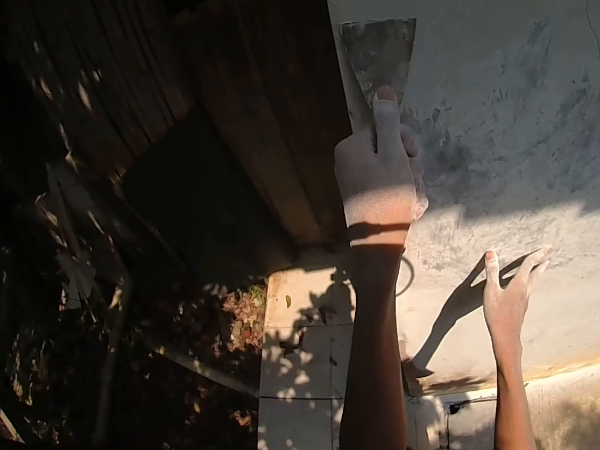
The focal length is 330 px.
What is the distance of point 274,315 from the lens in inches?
75.57

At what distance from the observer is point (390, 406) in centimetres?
25.9

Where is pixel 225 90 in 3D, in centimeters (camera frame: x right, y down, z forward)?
(-33.8, -55.0, 128.7)

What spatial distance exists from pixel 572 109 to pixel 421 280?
34.5 centimetres

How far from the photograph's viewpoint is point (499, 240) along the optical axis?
0.392 meters

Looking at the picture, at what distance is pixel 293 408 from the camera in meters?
1.517

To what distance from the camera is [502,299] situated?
0.365 metres

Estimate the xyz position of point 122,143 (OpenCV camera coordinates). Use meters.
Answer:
(-1.003, -0.441, 1.591)

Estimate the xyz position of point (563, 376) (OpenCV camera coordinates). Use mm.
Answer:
(1225, 746, 1095)

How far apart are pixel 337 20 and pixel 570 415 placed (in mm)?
1786

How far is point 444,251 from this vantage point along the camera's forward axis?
426 millimetres

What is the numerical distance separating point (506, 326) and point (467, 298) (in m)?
0.180

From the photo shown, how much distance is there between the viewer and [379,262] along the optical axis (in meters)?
0.219

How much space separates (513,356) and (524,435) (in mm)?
116

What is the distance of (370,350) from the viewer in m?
0.247

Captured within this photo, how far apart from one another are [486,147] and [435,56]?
11.4 cm

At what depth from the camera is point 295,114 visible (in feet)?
4.361

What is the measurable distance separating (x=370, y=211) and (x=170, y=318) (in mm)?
2407
